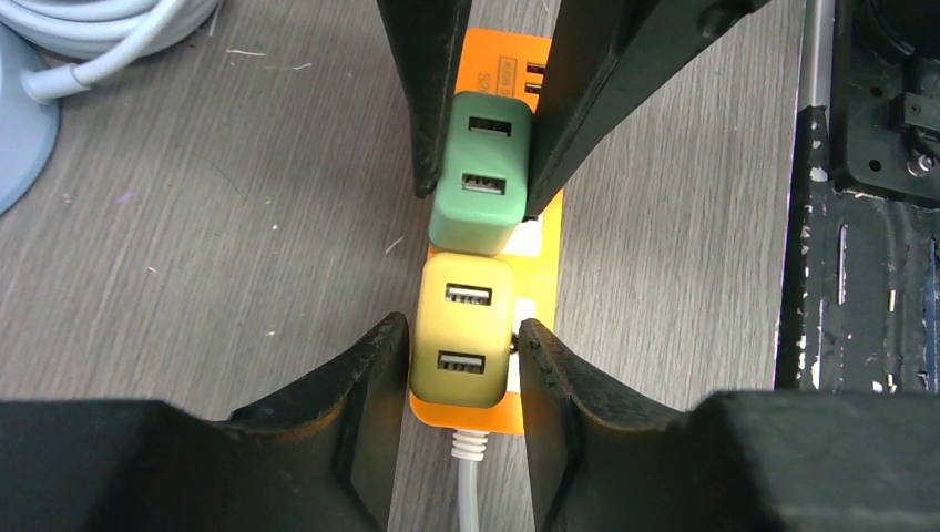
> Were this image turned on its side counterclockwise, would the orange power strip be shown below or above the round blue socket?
above
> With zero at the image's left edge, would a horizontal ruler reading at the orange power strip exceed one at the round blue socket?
yes
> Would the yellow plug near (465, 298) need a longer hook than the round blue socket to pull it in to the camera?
no
